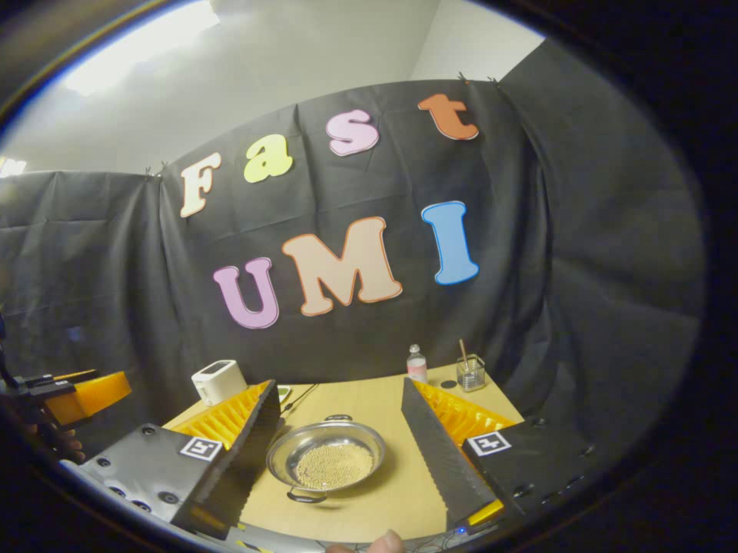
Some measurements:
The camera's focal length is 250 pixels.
lens-to-surface at column 371, row 242 distance: 81.8 centimeters.
the surface at column 377, row 453 depth: 40.2 centimeters.
the surface at column 172, row 254 depth (from camera): 90.1 centimeters.
est. distance the surface at column 347, row 97 to the surface at column 403, row 314: 103.5 centimeters.
camera-to-surface at column 288, row 337 distance: 87.5 centimeters.
estimated depth of the surface at column 380, row 135: 78.5 centimeters.
straight-line distance the surface at column 288, row 337 to the surface at column 371, row 242: 50.6 centimeters.
